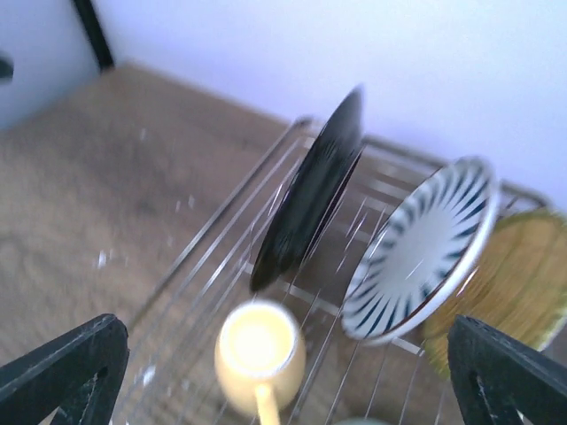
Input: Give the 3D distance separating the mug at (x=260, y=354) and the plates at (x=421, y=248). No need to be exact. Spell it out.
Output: one hundred eighty-one millimetres
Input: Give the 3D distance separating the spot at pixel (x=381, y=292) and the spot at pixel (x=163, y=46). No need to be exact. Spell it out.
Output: six hundred seven millimetres
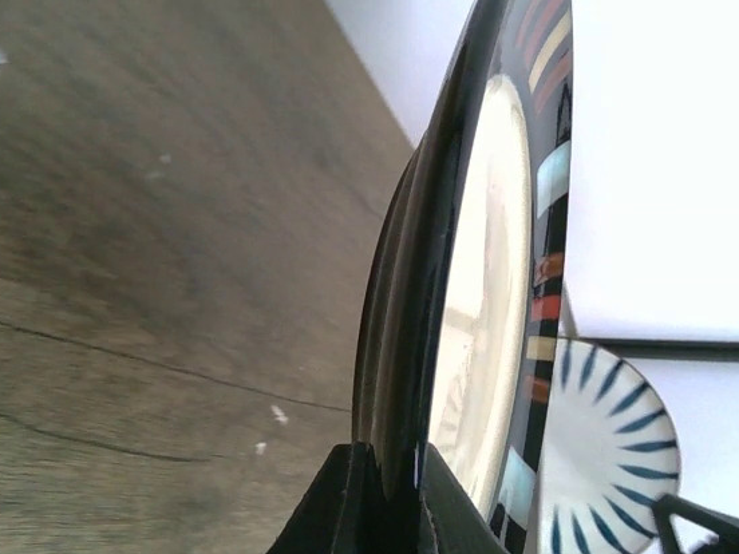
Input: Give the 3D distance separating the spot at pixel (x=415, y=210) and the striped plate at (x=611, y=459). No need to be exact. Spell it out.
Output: four hundred sixty-seven millimetres
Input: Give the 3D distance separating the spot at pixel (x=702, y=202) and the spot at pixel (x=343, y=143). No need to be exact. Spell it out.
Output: three hundred forty-six millimetres
